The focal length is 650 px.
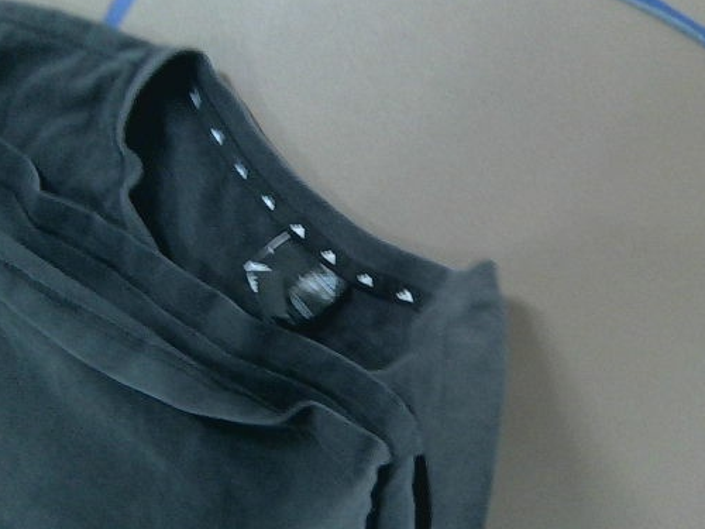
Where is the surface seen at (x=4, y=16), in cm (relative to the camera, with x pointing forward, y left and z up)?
(34.9, 18.1, 12.9)

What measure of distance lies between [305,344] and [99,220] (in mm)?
119

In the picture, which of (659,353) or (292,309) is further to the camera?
(292,309)

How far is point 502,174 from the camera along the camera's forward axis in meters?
0.278

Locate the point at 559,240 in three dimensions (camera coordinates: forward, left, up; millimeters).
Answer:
(272, -87, 10)

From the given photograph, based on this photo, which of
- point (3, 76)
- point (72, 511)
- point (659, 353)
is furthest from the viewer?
point (3, 76)

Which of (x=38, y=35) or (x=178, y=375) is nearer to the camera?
(x=178, y=375)

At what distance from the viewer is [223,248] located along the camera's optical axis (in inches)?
12.24

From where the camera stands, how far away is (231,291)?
1.004 feet

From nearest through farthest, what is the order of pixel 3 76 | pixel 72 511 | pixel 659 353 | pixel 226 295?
1. pixel 659 353
2. pixel 226 295
3. pixel 72 511
4. pixel 3 76

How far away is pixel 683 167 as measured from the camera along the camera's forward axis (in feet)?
0.847

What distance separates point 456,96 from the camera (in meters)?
0.284

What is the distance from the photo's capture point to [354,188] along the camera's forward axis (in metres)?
0.296

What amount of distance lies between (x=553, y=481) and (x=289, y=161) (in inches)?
7.23

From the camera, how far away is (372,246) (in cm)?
29.2

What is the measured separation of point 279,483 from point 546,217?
16.5cm

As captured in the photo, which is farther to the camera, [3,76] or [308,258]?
[3,76]

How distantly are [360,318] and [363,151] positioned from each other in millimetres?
75

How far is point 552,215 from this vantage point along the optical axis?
27.3cm

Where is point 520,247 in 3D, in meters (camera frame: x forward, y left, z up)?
(0.276, -0.072, 0.007)

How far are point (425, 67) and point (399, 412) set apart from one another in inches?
5.96

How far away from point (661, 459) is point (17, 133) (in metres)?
0.341

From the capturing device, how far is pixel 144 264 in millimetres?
314
